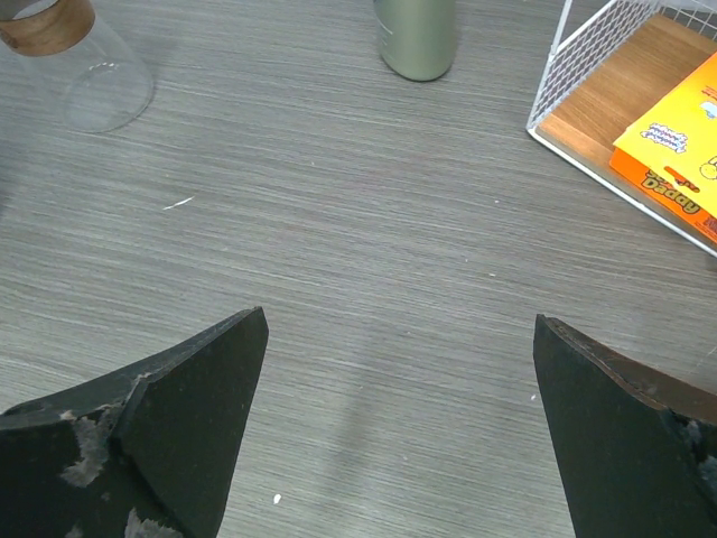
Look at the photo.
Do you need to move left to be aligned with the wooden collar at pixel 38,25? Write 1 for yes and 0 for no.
1
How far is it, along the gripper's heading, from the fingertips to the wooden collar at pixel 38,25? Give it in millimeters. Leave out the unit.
270
